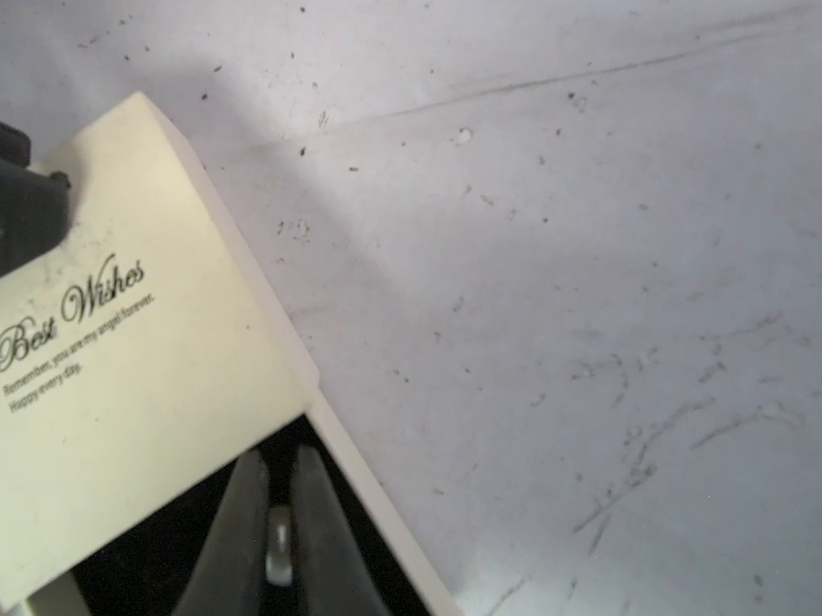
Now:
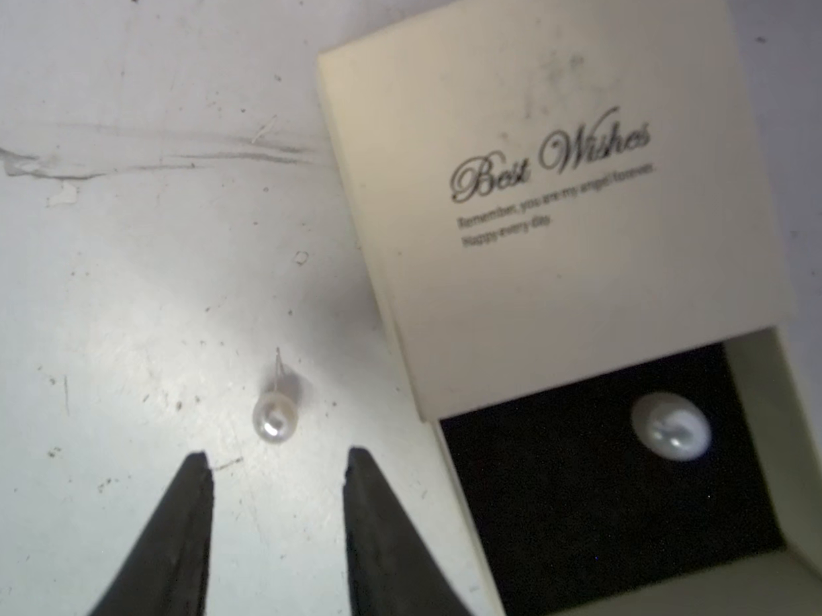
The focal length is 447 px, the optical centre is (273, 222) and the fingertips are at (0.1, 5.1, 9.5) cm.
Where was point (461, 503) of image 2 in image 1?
out of view
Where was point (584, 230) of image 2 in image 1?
[110, 368]
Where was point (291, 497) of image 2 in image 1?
out of view
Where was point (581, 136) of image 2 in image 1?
[91, 285]
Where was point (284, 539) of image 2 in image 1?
out of view
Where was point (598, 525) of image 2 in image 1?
out of view
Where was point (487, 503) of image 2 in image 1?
out of view
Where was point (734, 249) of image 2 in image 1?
[239, 354]
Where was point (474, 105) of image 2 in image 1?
[4, 283]
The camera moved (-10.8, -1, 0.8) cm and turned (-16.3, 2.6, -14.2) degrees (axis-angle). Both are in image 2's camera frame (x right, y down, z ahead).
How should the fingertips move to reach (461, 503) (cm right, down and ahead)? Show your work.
Same point in image 1: out of view, so can't triangulate
Estimated depth: about 10.4 cm
Right of the camera: about 4.4 cm
Down from the camera: about 6.1 cm
Offset = (right, down, depth) - fingertips = (4.4, 6.1, 10.4) - (0.1, 5.1, 9.5) = (4.3, 1.0, 0.9) cm
If I closed now, would that point be between the fingertips? maybe
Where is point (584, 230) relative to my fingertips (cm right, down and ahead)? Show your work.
Same point in image 1: (110, 368)
Lens distortion: small
Without the rotation = (110, 368) rotated by (16.3, -2.6, 14.2) degrees = (78, 193)
Disparity in x = 78 - 584 = -506 px
Pixels from centre = 78 - 273 = -195 px
Depth = (focal length * move right - pixels from centre * move ahead) / disparity = (447 * (-10.8) - (-195) * 0.8) / (-506) = (-4827.6 - (-156)) / (-506) = -4671.6 / (-506) = 9.2 cm
Right of the camera = (x - centre x) * depth / focal length = (584 - 273) * 9.2 / 447 = 6.4 cm
Down from the camera = (y - centre y) * depth / focal length = (230 - 222) * 9.2 / 447 = 0.2 cm
Offset = (right, down, depth) - fingertips = (6.4, 0.2, 9.2) - (0.1, 5.1, 9.5) = (6.3, -4.9, -0.3) cm
If I closed now, would that point be between the fingertips? no
